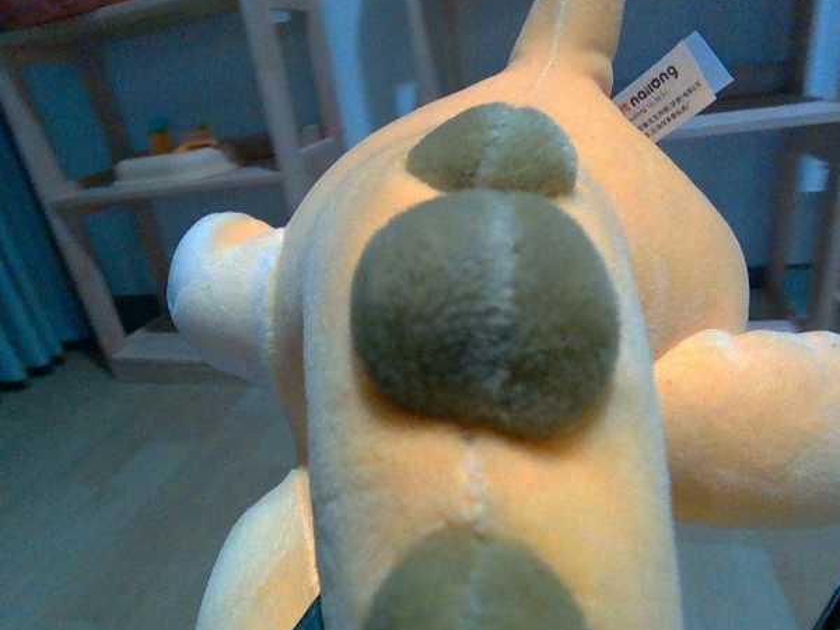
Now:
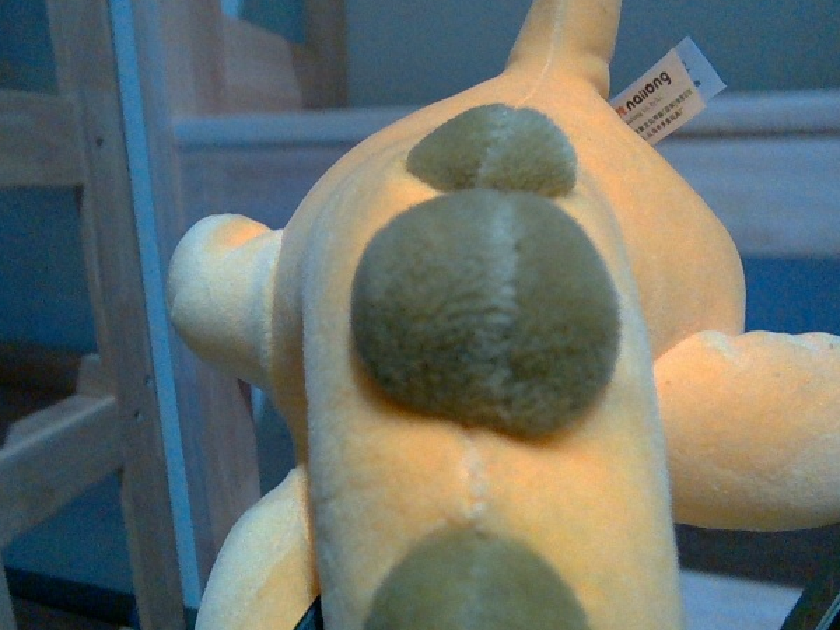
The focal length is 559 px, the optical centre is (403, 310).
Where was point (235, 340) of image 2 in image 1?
moved
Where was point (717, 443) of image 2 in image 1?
moved
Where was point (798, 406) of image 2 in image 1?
moved
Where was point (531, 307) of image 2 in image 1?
moved
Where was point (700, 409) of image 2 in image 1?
moved
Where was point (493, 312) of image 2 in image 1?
moved
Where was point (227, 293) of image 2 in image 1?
moved
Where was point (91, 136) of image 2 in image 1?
out of view
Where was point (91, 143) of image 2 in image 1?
out of view
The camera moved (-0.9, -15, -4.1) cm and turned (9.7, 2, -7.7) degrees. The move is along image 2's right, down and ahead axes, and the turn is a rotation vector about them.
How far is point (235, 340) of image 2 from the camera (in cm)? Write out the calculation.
Match in image 1: it moved, so can't triangulate
Depth by eye ≈ 13.4 cm
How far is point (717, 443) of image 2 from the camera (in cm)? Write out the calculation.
Match in image 1: it moved, so can't triangulate
Depth by eye ≈ 11.1 cm
